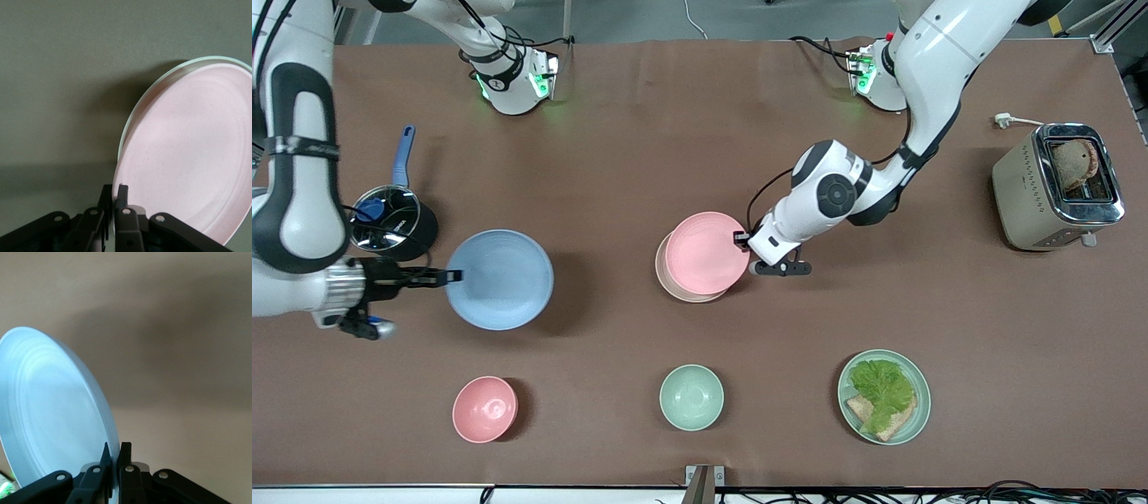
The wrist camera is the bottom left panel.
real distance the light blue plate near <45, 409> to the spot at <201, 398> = 245 mm
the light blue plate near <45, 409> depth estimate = 227 mm
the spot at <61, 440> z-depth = 231 mm
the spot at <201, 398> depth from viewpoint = 341 mm
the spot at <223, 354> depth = 291 mm
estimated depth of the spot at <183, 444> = 407 mm
